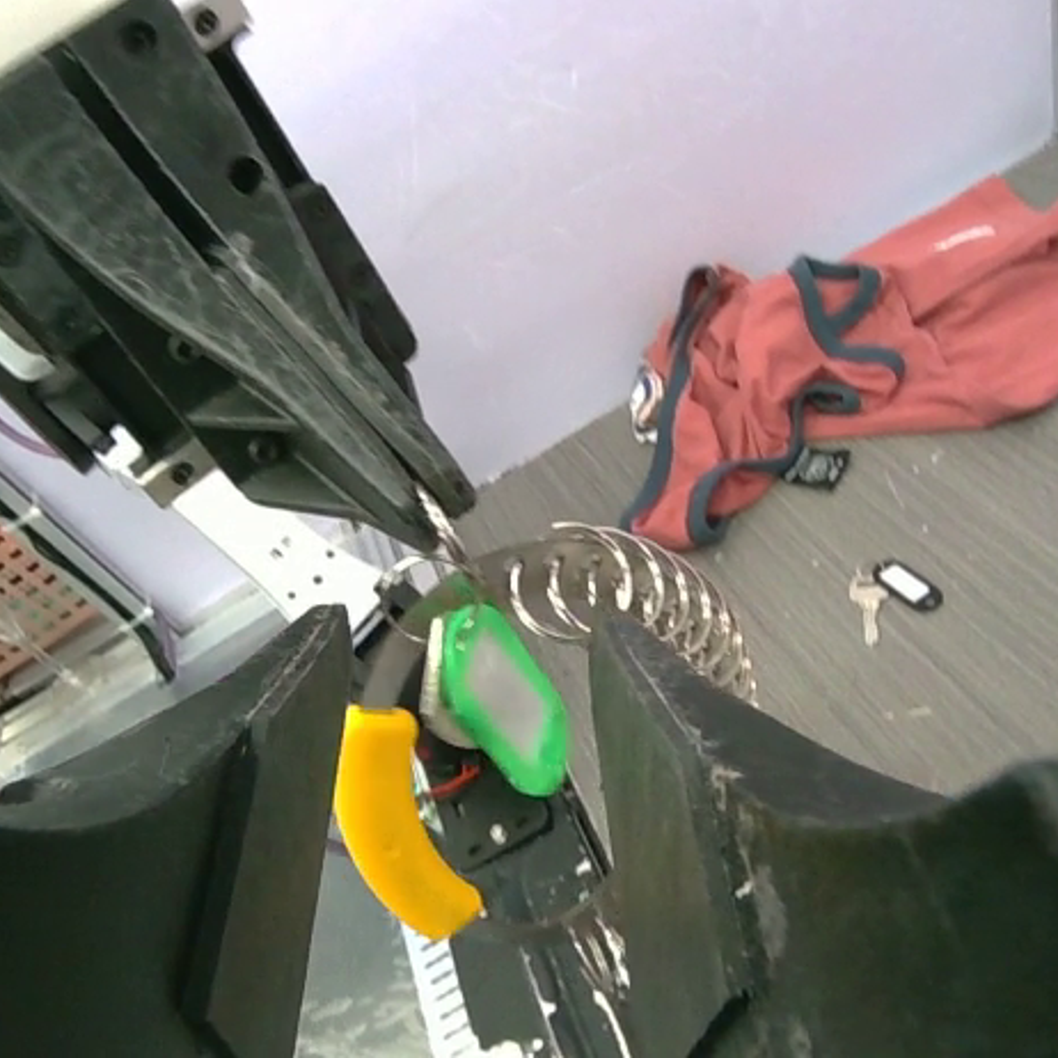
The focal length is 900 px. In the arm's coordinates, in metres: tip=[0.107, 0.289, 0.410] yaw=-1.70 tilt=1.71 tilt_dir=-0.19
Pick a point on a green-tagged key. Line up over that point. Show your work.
Green-tagged key: at (509, 685)
Going straight down, the gripper lands at: (508, 684)
Gap right in the image ≈ -0.001 m
Gap up in the image ≈ 0.003 m
Image right, in the arm's axes = (cos(yaw), sin(yaw)) = (cos(-1.70), sin(-1.70)) = (-0.129, -0.992)
Image up, in the arm's axes = (-sin(yaw), cos(yaw)) = (0.992, -0.129)
Move = gap right * image right + gap up * image up = -0.001 * (-0.129, -0.992) + 0.003 * (0.992, -0.129) = (0.003, 0.001) m
Goal = tip + move = (0.107, 0.289) + (0.003, 0.001) = (0.110, 0.290) m
Length of the move = sqrt(0.003^2 + 0.001^2) = 0.003 m
Lined up to begin with (within 0.02 m)? 0.003 < 0.02, so yes
